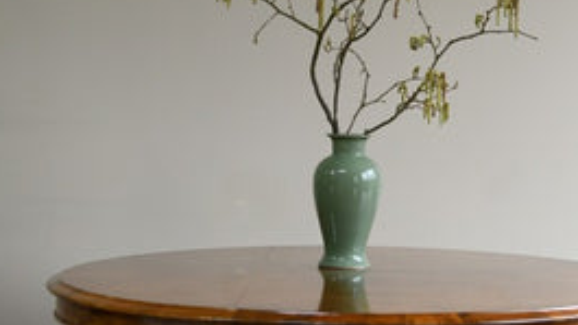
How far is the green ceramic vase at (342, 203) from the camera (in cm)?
311.7
